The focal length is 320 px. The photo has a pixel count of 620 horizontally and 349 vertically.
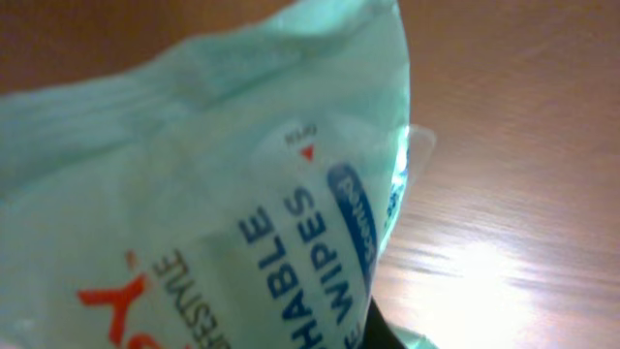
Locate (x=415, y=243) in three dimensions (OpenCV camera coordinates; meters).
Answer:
(0.058, 0.038, 0.175)

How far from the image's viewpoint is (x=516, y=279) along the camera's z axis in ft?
0.614

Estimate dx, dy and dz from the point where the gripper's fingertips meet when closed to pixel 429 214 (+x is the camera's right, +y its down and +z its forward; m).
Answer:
(0.064, -0.013, 0.073)

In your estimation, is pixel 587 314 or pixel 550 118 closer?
pixel 550 118

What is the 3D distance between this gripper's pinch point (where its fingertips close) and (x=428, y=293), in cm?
12.3

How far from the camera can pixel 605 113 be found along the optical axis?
0.152m

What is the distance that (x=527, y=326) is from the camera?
201 mm

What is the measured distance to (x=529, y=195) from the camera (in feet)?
0.546

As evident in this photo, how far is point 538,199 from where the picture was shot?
6.60 inches

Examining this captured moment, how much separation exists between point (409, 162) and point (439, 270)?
0.072 metres

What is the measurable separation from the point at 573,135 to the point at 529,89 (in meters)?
0.036

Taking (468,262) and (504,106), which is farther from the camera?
(468,262)

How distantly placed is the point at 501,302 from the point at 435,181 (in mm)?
98

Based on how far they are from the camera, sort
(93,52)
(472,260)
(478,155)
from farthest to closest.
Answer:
(472,260), (478,155), (93,52)

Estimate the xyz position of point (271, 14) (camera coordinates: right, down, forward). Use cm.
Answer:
(-1.7, -6.8, 13.3)

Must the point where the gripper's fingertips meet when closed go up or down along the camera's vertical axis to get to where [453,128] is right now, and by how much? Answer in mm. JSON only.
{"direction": "up", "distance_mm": 57}

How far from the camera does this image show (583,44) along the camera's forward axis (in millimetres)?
140

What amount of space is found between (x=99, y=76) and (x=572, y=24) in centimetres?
21.0

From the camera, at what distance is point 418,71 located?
0.466 ft

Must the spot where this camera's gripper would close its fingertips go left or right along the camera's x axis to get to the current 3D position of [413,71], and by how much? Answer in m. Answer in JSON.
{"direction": "right", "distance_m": 0.047}

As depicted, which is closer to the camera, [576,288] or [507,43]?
[507,43]

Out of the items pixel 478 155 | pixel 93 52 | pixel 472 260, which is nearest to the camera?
pixel 93 52

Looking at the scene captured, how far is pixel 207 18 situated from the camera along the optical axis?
13.2 cm

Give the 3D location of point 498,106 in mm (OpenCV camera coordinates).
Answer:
(89, -33, 149)

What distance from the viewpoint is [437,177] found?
0.161 metres

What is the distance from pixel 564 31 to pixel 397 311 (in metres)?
0.168

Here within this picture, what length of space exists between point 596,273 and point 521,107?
12.2cm
